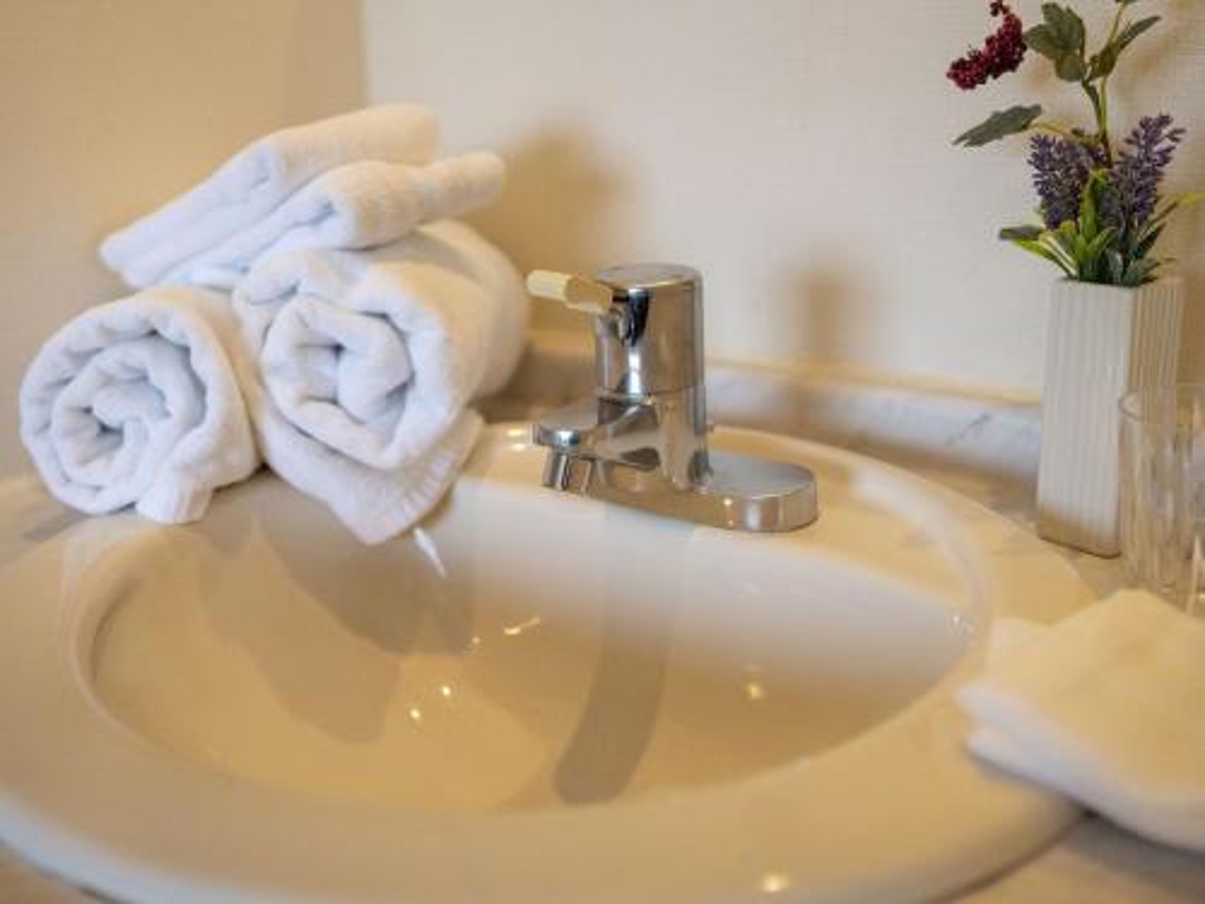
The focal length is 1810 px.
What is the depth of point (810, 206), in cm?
106.6
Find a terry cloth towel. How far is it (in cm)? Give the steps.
Pixel: (353, 213)
Edge pixels: (165, 278), (502, 165)
Size in the image = sqrt((502 - 165)**2 + (278 - 165)**2) = 355 px
Actual size ~ 19.6 cm
Distance = focal length * actual size / size in the image = 1810 * 19.6 / 355 = 99.9 cm
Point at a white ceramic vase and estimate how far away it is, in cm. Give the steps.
Pixel: (1092, 394)
Edge pixels: (1064, 543), (1121, 288)
Size in the image = sqrt((1121 - 1064)**2 + (543 - 288)**2) = 261 px
Actual size ~ 13.1 cm
Distance = focal length * actual size / size in the image = 1810 * 13.1 / 261 = 90.8 cm
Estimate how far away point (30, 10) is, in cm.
101.4
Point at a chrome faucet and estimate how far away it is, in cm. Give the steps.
Pixel: (656, 411)
Edge pixels: (562, 273), (733, 529)
Size in the image = sqrt((733 - 562)**2 + (529 - 273)**2) = 308 px
Actual size ~ 16.3 cm
Distance = focal length * actual size / size in the image = 1810 * 16.3 / 308 = 95.8 cm
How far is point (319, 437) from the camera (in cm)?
97.9
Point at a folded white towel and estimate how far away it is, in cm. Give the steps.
Pixel: (263, 184)
Edge pixels: (104, 261), (425, 109)
Size in the image = sqrt((425 - 104)**2 + (261 - 109)**2) = 355 px
Actual size ~ 20.0 cm
Distance = focal length * actual size / size in the image = 1810 * 20.0 / 355 = 102.0 cm
